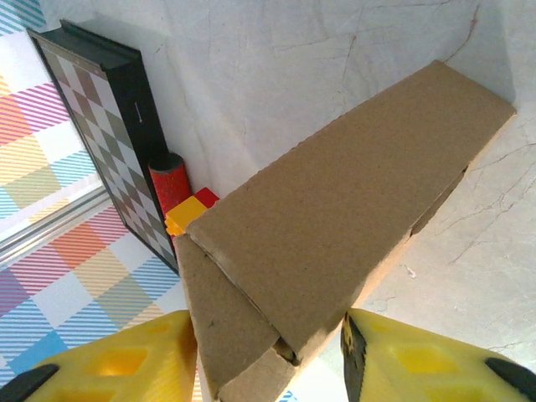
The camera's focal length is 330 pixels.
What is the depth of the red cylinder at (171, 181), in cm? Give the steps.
True size ≈ 4.2 cm
Edge pixels: (154, 187), (188, 177)
Size in pixels = √((188 − 154)² + (187 − 177)²) = 35 px
Distance from the camera = focal length × true size / size in pixels = 330 × 4.2 / 35 = 39.6 cm
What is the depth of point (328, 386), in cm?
47.5
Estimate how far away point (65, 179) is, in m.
0.701
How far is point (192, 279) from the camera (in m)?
0.081
